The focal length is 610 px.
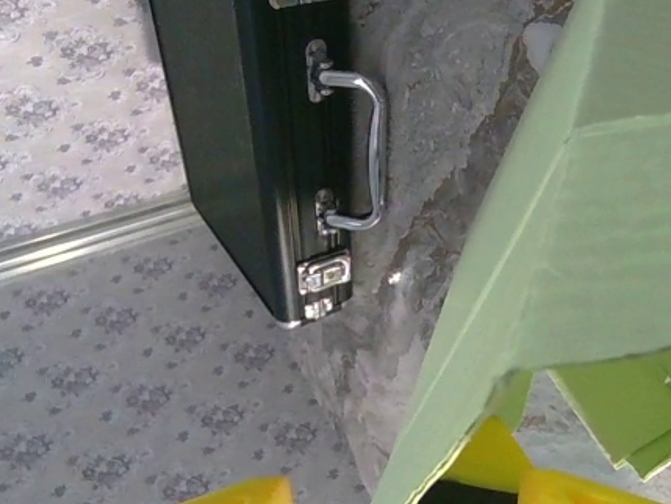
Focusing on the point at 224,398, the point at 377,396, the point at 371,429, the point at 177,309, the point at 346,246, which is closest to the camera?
the point at 346,246

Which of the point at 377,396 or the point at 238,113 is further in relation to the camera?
the point at 377,396

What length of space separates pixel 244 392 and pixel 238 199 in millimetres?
363

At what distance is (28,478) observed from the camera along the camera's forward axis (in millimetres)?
658

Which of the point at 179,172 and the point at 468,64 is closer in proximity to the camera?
the point at 468,64

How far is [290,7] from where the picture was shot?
0.32m

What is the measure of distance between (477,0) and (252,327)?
1.948 ft

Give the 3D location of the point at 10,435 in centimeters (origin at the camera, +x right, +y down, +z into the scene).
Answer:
(-34.7, 19.8, 68.3)

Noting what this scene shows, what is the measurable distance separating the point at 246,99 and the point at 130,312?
0.51 meters

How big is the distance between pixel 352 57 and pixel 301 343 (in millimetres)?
375

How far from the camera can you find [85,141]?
730mm

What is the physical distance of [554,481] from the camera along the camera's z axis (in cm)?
8.1

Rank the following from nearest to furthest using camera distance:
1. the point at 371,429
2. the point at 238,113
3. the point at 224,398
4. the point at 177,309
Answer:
the point at 238,113 < the point at 371,429 < the point at 224,398 < the point at 177,309

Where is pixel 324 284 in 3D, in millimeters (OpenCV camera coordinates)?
(-7, 23, 437)

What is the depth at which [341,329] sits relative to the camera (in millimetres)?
537

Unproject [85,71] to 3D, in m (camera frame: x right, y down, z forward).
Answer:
(-0.256, -0.186, 0.663)

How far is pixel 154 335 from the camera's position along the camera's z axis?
2.526ft

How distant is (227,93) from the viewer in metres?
0.38

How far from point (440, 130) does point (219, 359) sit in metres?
0.53

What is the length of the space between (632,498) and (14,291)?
830mm

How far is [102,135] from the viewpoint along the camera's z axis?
735 mm

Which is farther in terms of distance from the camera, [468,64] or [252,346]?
[252,346]

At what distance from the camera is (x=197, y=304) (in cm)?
80.1
